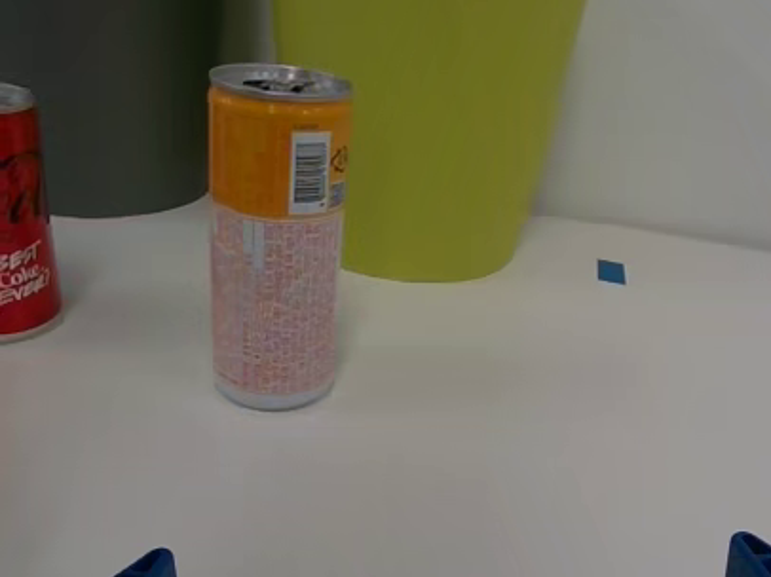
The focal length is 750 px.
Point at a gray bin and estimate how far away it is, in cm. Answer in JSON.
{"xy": [105, 6], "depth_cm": 41.0}
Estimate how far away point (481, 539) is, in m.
0.27
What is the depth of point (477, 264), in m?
0.47
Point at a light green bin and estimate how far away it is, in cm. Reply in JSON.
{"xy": [428, 44], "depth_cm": 37.9}
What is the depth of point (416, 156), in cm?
41.2
